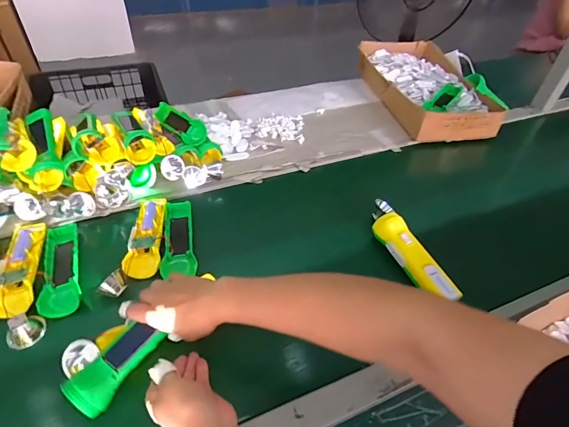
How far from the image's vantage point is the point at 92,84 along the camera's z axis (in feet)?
3.969

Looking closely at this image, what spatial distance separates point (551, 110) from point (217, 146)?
0.828 m

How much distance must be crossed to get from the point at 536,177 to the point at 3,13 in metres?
2.761

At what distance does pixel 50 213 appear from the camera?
58.1cm

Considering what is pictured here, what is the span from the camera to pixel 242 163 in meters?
0.728

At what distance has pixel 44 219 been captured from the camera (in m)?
0.586

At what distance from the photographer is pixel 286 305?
35.4cm

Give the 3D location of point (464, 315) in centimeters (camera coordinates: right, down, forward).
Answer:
(13.9, 7.9, 27.8)

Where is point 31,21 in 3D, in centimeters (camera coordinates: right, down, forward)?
(-150.2, -114.0, 213.3)

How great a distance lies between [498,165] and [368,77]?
1.376ft

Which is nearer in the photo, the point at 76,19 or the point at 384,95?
the point at 384,95

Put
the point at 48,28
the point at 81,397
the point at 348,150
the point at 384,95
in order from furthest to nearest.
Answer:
the point at 48,28 > the point at 384,95 > the point at 348,150 > the point at 81,397

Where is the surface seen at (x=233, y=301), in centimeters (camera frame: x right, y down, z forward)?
(-5.4, 9.2, 37.9)

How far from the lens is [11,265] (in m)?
0.505

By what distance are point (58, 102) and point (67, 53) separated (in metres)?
1.485

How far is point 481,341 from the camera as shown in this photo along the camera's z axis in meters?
0.264

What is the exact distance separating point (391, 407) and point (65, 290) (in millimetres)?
443

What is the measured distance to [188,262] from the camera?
1.768 feet

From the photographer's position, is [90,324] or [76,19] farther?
[76,19]

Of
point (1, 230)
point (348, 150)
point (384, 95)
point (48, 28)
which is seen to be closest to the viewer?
point (1, 230)

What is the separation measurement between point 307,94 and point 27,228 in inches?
25.83

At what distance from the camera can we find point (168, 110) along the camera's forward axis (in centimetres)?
75.8

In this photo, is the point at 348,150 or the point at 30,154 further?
the point at 348,150
